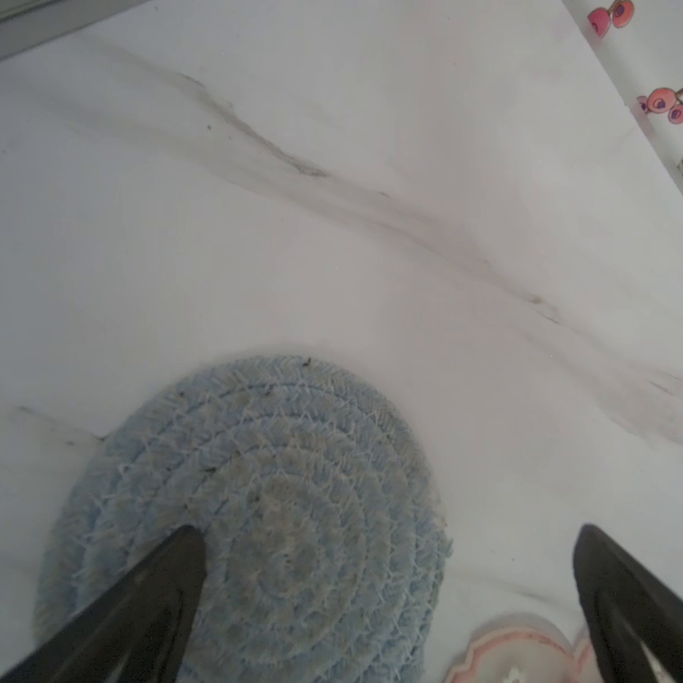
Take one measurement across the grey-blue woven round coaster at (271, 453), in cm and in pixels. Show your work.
True span ≈ 10.8 cm
Edges: (80, 481), (443, 566)
Span in the image = √((443 − 80)² + (566 − 481)²) = 373 px
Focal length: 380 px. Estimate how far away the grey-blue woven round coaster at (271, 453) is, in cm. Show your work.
Distance = focal length × true span ÷ span in the image = 380 × 10.8 ÷ 373 = 11.0 cm
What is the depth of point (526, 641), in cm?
13.7
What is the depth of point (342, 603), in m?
0.115
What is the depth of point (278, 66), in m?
0.131
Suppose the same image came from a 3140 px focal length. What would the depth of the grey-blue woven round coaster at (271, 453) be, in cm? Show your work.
Distance = focal length × true span ÷ span in the image = 3140 × 10.8 ÷ 373 = 90.9 cm
